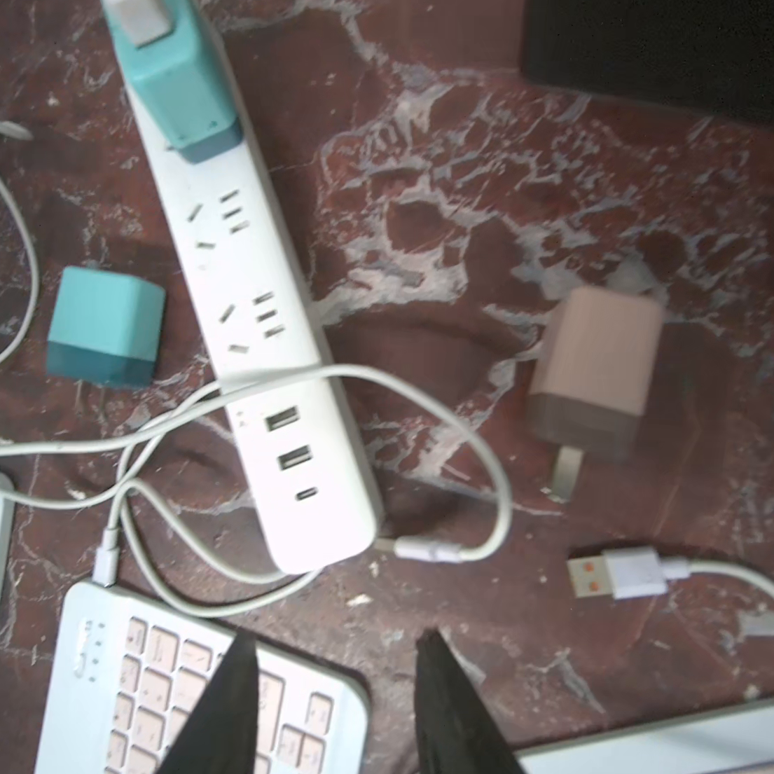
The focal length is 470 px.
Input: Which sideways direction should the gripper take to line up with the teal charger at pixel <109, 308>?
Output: Left.
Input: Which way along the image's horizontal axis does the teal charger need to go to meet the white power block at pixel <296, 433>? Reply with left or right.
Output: Right.
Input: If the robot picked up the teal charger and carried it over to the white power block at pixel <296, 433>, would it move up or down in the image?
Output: Down.
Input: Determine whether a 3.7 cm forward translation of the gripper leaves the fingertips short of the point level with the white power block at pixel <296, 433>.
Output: Yes.
